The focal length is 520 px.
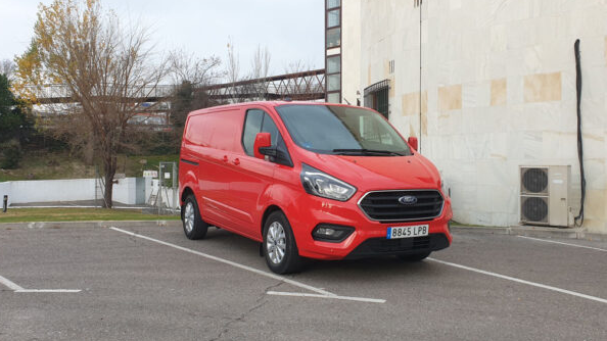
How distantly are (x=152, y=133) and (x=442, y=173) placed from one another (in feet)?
56.5

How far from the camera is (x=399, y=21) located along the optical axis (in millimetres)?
13907

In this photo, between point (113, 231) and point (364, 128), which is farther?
point (113, 231)

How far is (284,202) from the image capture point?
5777 millimetres

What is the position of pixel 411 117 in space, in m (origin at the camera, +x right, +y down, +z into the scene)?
(2.78, -1.36, 13.44)

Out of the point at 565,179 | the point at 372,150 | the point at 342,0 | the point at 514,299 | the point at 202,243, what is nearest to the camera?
the point at 514,299

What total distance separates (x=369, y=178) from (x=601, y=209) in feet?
21.9

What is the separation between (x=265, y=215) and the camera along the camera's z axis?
6.23 metres

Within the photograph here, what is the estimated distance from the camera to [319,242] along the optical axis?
546cm

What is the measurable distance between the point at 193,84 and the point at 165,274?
31.6 m

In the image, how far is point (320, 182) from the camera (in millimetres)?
5487

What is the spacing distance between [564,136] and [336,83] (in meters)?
21.3

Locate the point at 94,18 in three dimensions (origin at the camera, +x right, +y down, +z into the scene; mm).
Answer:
(-8672, -6303, 21942)

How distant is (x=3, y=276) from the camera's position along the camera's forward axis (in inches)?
235

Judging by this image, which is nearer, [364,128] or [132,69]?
[364,128]

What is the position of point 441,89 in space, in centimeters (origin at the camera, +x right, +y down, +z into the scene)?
(330, -194, 1239)

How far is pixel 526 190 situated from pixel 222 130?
245 inches

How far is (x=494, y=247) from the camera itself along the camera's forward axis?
8.27 meters

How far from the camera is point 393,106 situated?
1420 centimetres

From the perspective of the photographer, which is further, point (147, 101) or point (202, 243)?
point (147, 101)

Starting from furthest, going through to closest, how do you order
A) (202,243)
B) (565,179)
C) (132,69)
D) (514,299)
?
(132,69) > (565,179) > (202,243) > (514,299)

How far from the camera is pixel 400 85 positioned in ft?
45.3

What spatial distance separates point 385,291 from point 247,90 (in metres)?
28.3
